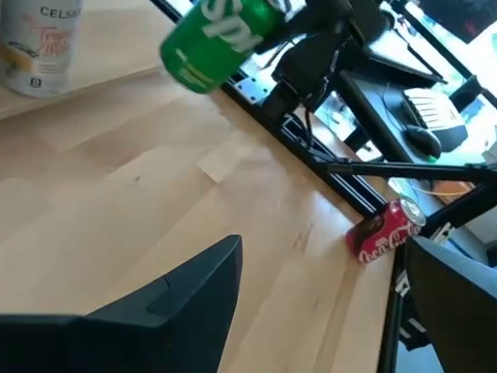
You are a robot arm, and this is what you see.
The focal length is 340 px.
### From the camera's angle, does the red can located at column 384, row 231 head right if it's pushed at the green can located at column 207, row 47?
no

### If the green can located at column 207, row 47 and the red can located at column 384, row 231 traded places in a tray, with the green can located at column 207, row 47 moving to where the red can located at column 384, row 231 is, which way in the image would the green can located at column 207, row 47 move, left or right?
right

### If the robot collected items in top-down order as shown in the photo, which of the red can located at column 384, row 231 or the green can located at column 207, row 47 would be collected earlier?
the green can

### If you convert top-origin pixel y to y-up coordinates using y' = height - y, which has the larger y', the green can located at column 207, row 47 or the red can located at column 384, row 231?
the green can

